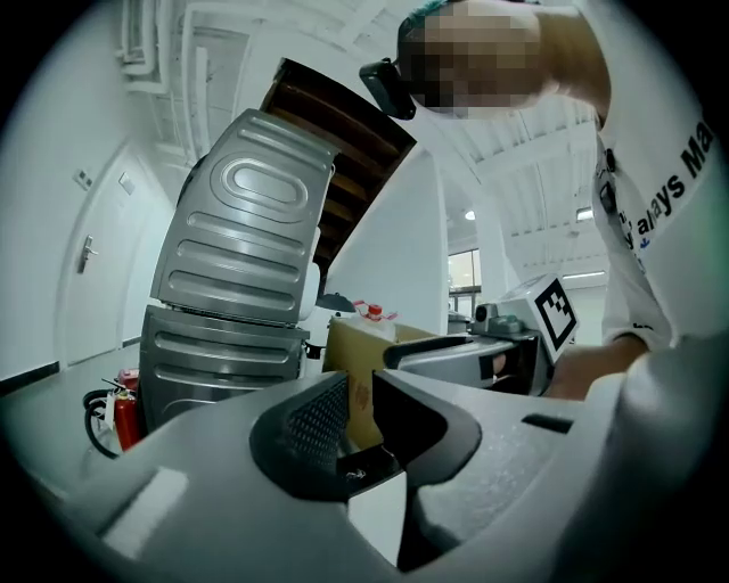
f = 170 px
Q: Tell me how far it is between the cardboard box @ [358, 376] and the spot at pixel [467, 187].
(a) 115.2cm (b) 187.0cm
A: b
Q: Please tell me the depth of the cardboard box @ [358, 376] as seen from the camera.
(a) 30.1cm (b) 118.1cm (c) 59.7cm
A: c
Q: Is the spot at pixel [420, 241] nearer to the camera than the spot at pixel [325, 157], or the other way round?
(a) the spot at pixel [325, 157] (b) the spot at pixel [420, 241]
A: a
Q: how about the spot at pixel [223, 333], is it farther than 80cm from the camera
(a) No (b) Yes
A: a
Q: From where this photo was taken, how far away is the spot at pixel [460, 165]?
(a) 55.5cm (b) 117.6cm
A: b
